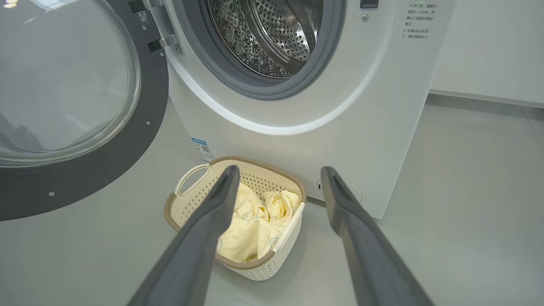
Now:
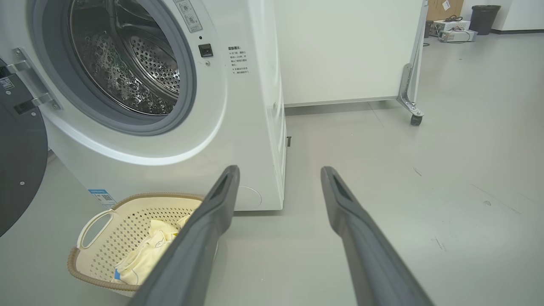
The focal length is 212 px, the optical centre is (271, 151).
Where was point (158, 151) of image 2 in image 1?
[264, 117]
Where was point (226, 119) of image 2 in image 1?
[361, 97]
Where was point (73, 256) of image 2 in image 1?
[170, 201]
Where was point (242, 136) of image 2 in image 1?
[373, 123]
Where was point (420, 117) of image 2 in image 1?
out of view
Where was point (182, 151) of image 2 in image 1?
[289, 124]
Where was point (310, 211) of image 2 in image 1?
[416, 230]
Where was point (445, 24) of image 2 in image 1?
out of view
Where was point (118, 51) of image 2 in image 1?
[240, 0]
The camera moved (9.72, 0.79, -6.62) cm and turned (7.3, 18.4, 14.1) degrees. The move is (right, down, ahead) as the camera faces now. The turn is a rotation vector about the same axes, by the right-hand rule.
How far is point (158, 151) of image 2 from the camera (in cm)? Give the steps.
In image 1: (264, 117)
Lens distortion: small
Corrected for the turn = (264, 117) rotated by (-7.3, -18.4, -14.1) degrees = (188, 154)
Disparity in x = 188 - 158 = 30 px
Pixels from centre = 188 - 271 = -83 px
Depth = (focal length * move right - pixels from centre * move ahead) / disparity = (212 * 9.72 - (-83) * (-6.62)) / 30 = (2060.64 - 549.46) / 30 = 1511.18 / 30 = 50.4 cm
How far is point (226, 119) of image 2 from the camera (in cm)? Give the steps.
In image 1: (361, 97)
Lens distortion: small
Corrected for the turn = (361, 97) rotated by (-7.3, -18.4, -14.1) degrees = (276, 117)
Disparity in x = 276 - 226 = 50 px
Pixels from centre = 276 - 271 = 5 px
Depth = (focal length * move right - pixels from centre * move ahead) / disparity = (212 * 9.72 - 5 * (-6.62)) / 50 = (2060.64 - (-33.1)) / 50 = 2093.74 / 50 = 41.9 cm
